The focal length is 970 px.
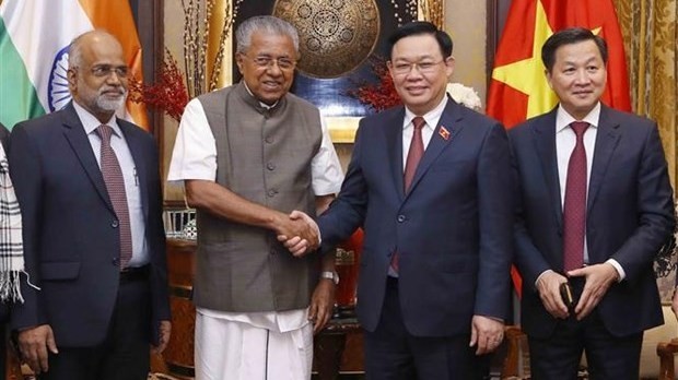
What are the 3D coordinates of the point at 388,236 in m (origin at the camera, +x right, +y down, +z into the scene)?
(0.14, 0.13, 2.78)

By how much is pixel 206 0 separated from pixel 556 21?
165cm

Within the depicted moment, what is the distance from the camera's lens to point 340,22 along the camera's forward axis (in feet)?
15.5

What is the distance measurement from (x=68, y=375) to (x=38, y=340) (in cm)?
16

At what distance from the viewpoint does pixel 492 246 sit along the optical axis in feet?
8.89

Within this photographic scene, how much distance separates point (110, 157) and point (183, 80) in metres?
1.71

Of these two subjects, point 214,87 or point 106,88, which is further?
point 214,87

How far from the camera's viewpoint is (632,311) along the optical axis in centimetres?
277

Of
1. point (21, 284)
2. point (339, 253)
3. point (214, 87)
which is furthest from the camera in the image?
point (214, 87)

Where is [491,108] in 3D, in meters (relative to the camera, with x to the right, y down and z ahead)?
(0.70, -0.38, 4.50)

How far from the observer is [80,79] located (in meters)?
2.92

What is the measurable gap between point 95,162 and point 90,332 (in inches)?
19.5

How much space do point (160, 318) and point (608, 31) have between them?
2497mm

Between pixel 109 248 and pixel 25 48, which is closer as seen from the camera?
pixel 109 248

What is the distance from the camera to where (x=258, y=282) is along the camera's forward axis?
2871mm

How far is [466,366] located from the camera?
108 inches

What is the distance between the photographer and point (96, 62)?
9.56 ft

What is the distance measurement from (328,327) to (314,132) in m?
0.96

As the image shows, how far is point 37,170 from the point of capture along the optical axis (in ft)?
9.03

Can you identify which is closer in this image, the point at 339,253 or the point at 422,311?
the point at 422,311

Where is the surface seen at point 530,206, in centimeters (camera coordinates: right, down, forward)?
(56, 5, 284)

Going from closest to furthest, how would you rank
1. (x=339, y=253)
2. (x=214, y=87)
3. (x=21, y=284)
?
(x=21, y=284) < (x=339, y=253) < (x=214, y=87)

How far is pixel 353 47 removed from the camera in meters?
4.73
